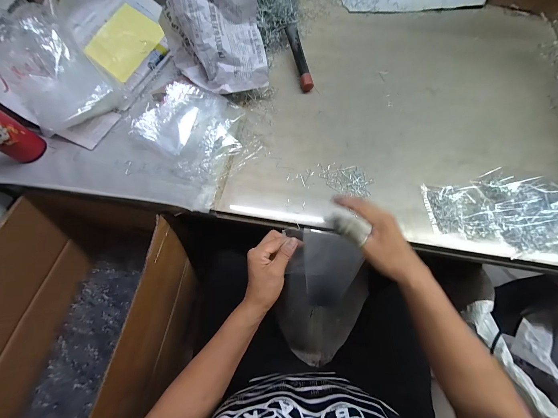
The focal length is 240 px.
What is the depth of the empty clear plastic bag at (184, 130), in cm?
50.9
